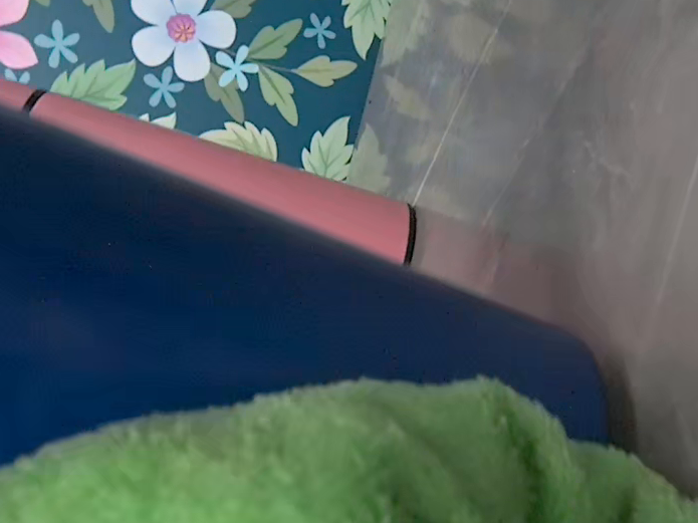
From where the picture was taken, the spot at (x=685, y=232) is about 0.141 metres away.
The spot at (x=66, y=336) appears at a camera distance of 0.114 metres.
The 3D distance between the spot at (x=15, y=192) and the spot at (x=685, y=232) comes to 0.130 metres.
